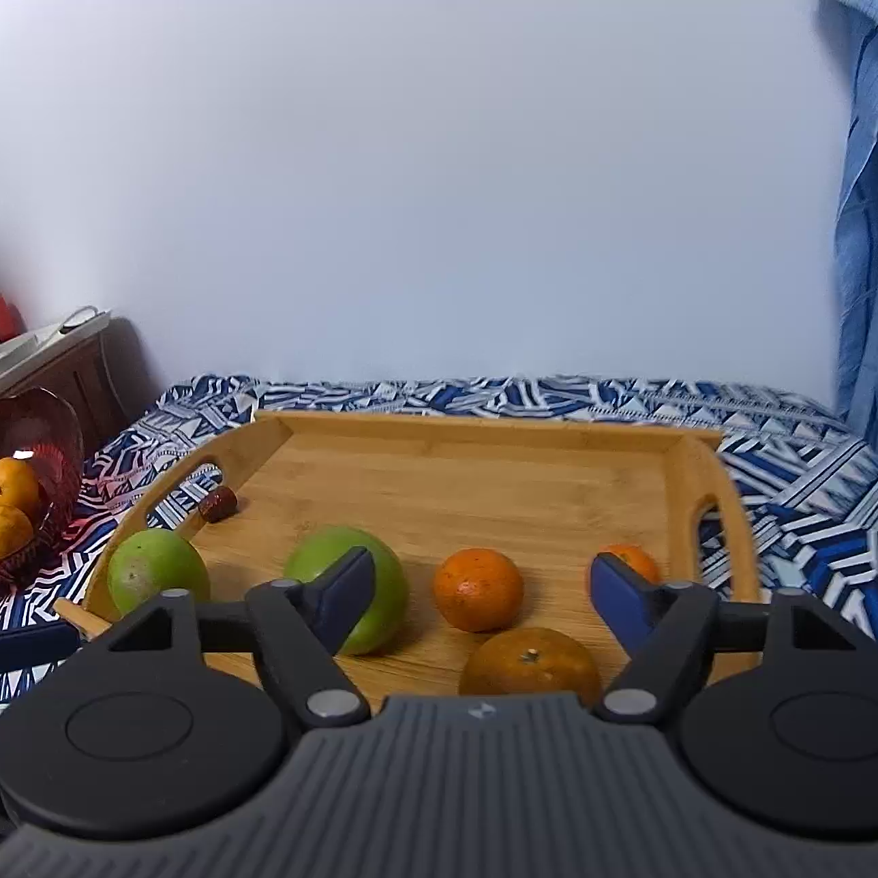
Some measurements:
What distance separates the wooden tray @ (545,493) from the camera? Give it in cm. 31.3cm
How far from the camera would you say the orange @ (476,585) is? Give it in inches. 8.3in
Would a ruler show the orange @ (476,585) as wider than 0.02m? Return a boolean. true
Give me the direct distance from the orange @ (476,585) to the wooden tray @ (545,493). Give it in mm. 113mm
